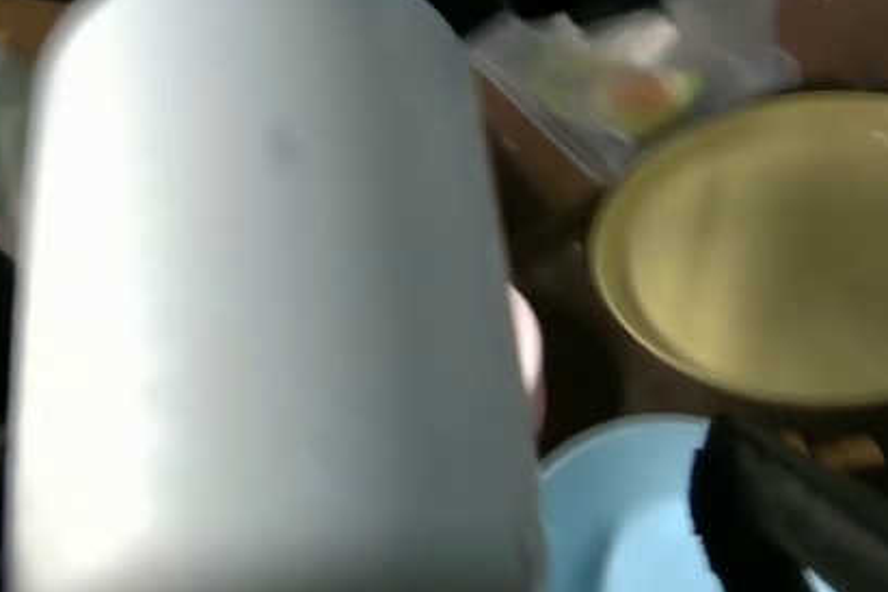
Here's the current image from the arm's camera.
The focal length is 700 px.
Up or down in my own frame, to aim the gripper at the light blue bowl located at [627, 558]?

Down

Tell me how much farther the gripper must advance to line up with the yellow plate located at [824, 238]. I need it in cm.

23.2 centimeters

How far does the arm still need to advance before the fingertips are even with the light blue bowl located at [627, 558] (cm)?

12.5 centimeters

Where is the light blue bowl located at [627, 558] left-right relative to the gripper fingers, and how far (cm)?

10.6 centimeters to the right

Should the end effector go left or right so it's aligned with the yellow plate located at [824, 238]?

Right

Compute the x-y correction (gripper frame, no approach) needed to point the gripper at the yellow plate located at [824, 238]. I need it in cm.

22.3 centimeters to the right and 7.6 centimeters down

